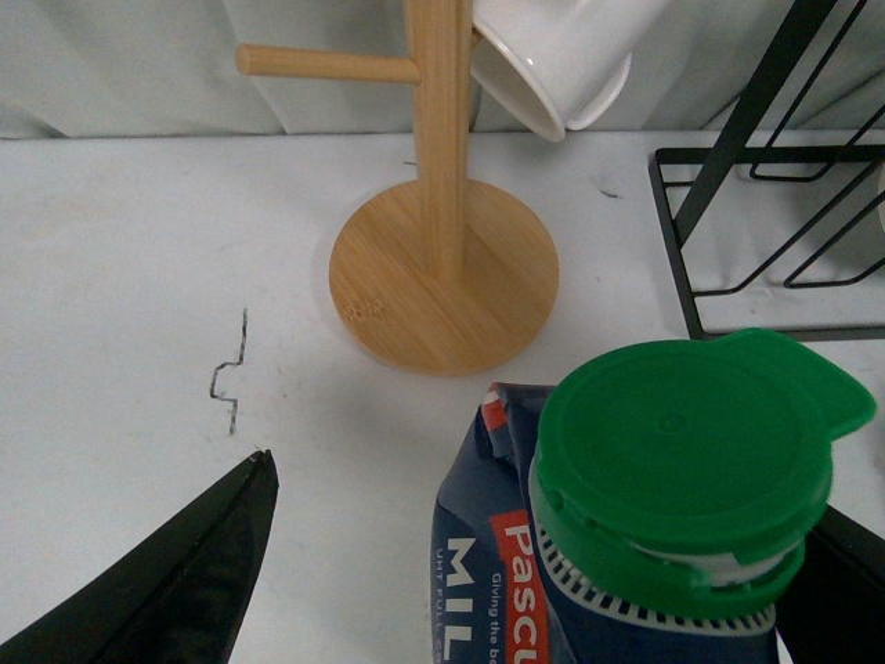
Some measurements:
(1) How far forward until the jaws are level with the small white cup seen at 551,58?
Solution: ~124 millimetres
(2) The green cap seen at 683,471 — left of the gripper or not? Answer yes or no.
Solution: No
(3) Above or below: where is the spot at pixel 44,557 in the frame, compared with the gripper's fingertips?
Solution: Below
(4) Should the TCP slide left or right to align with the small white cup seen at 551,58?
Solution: Right
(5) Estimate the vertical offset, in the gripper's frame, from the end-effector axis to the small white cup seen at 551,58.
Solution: Up by 59 millimetres
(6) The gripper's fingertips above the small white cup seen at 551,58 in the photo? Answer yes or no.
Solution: No
